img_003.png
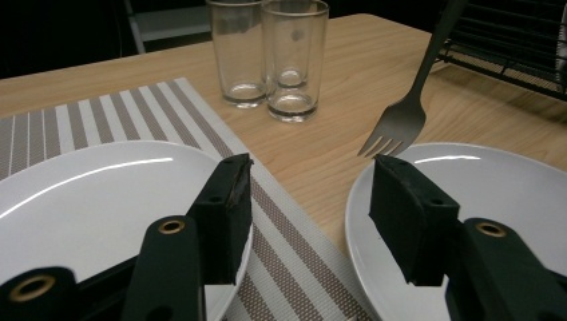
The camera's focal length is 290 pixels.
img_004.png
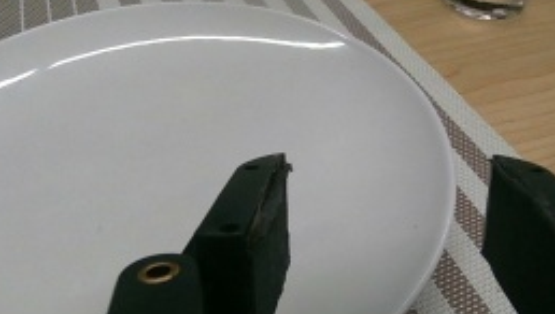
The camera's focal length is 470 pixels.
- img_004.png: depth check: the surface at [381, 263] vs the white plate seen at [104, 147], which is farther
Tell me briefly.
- The white plate seen at [104, 147] is further away.
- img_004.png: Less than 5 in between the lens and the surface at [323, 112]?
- no
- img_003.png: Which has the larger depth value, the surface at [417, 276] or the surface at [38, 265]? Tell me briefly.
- The surface at [38, 265] is more distant.
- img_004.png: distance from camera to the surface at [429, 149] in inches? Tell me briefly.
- Approximately 8.1 in.
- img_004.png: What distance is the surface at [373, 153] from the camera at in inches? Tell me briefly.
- 8.8 in from the camera.
